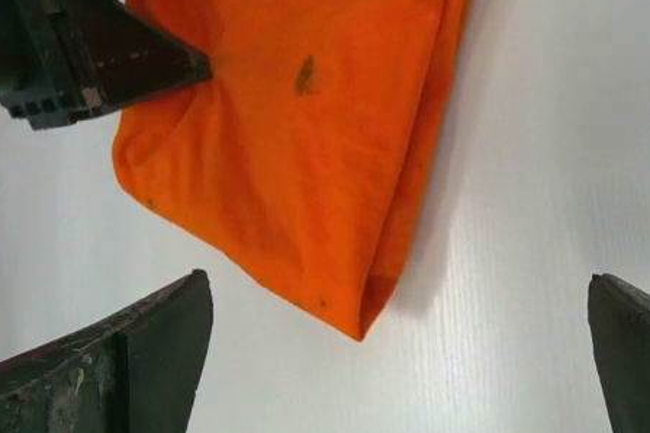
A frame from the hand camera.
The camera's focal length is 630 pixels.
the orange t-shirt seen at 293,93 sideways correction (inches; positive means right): -2.2
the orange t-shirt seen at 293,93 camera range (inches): 12.4
